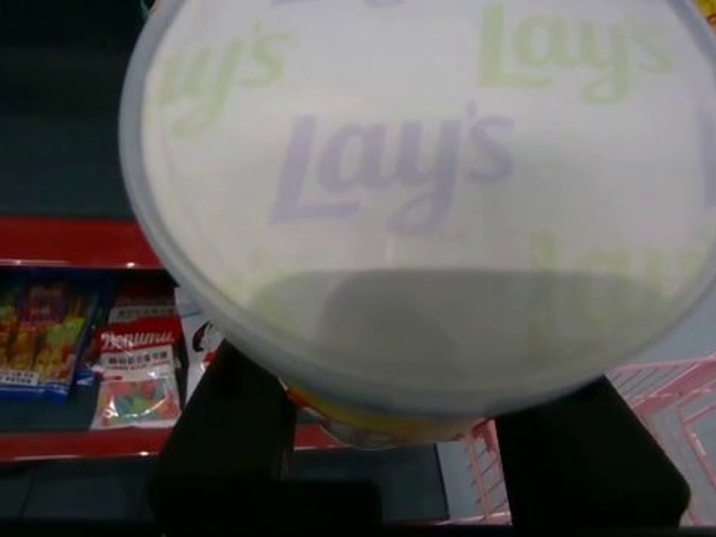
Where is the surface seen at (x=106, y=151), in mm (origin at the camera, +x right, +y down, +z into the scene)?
(-241, -112, 463)

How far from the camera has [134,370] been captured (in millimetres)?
736

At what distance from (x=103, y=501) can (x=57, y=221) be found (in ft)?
2.787

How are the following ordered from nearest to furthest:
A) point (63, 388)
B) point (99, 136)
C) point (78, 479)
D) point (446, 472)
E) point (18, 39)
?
point (99, 136)
point (18, 39)
point (63, 388)
point (78, 479)
point (446, 472)

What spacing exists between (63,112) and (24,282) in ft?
1.414

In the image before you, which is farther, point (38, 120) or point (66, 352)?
point (66, 352)

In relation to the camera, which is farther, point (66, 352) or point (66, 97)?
point (66, 352)

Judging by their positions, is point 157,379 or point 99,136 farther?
point 157,379

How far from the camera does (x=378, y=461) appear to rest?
116.5 cm

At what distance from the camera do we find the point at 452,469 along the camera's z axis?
121.4cm

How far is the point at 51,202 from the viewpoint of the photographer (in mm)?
401

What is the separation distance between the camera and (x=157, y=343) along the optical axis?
75.6cm

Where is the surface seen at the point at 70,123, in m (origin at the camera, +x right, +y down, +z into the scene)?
(-0.290, -0.147, 0.487)

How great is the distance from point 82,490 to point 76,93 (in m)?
0.852

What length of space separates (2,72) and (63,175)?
21.5 cm

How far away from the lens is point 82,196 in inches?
16.24

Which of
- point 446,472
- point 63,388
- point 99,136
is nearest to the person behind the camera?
point 99,136

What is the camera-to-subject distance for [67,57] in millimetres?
573

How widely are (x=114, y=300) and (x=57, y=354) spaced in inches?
4.95

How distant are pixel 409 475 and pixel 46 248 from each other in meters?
1.015

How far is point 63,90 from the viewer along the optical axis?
1.723 ft

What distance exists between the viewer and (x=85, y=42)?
583 mm

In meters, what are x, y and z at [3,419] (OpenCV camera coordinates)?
(-0.506, 0.216, 0.687)
